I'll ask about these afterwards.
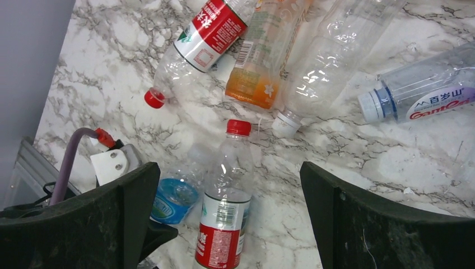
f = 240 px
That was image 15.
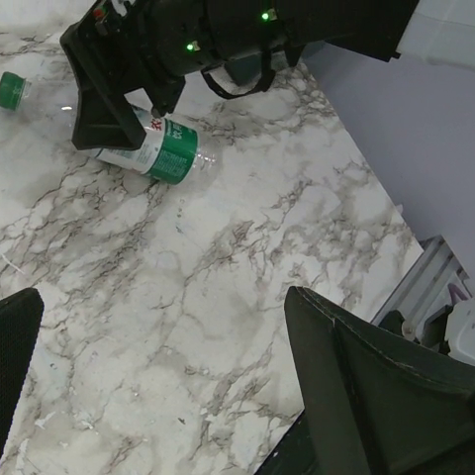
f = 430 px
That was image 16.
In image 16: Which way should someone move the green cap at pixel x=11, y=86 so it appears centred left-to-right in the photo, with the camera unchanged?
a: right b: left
a
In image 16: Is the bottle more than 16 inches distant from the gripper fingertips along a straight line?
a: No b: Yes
a
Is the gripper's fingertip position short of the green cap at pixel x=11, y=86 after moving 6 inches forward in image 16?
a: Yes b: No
a
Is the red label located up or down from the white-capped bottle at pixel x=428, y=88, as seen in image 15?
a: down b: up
a
